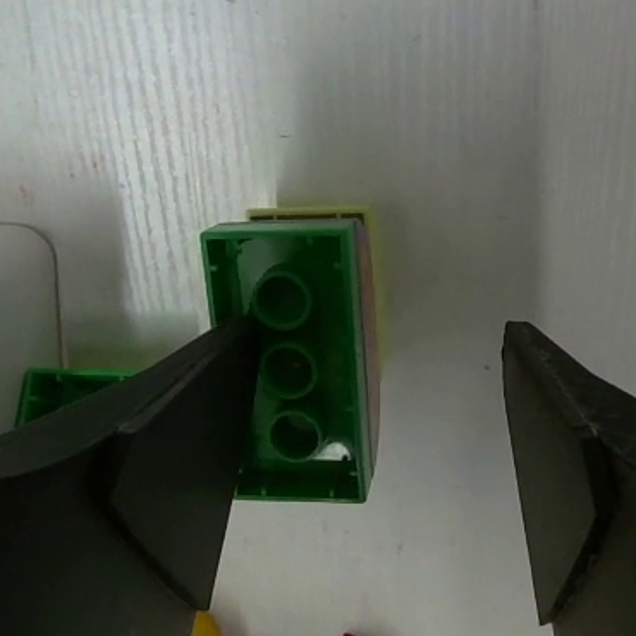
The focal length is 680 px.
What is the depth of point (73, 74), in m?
0.177
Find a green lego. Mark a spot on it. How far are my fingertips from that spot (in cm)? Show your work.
Where the fingertips would meet: at (377, 337), depth ≈ 14.9 cm
Green lego: at (298, 275), depth ≈ 13.9 cm
Forward = object depth - fingertip depth = 13.9 - 14.9 = -1.0 cm
Right of the fingertips ≈ -1.6 cm
Down from the fingertips ≈ -1.4 cm
Straight-line distance = √(forward² + right² + down²) = √((-1.0)² + (-1.6)² + (-1.4)²) = 2.3 cm
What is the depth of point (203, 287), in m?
0.195
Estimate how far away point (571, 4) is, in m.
0.183
